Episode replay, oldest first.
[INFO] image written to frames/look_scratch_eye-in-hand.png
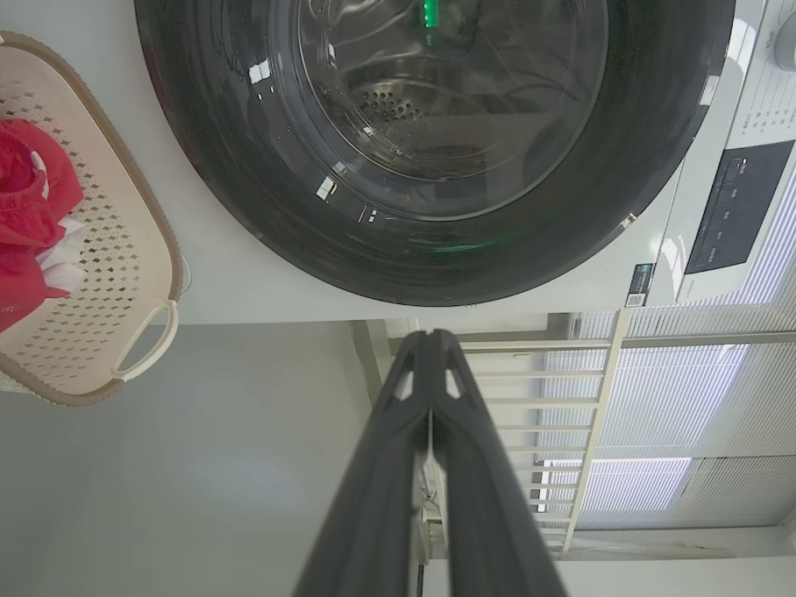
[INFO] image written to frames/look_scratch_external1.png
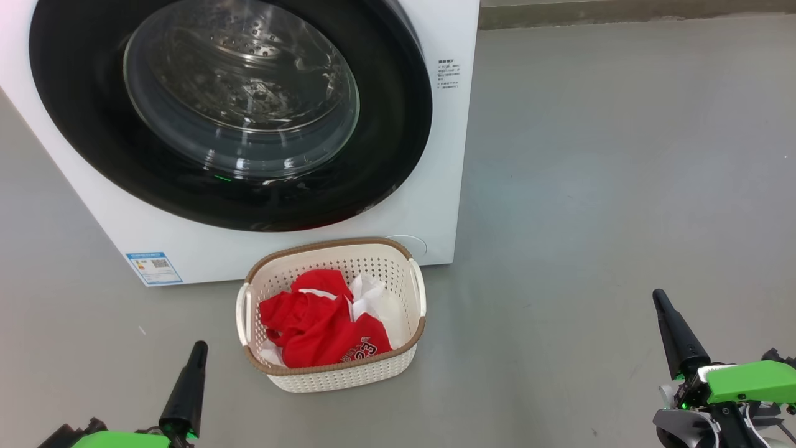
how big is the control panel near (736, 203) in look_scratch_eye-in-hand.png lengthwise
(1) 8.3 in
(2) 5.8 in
2
